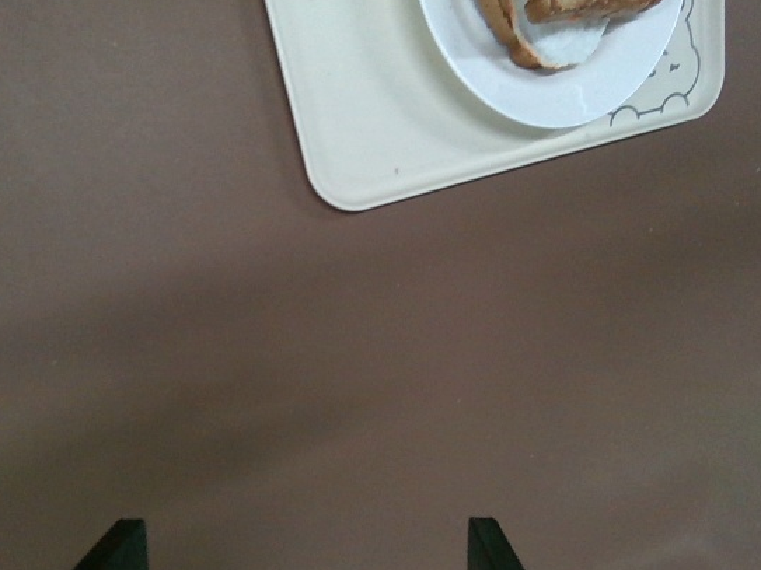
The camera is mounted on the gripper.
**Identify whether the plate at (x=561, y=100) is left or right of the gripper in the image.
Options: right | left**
right

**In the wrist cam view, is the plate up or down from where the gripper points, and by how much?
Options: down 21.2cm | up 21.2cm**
up 21.2cm

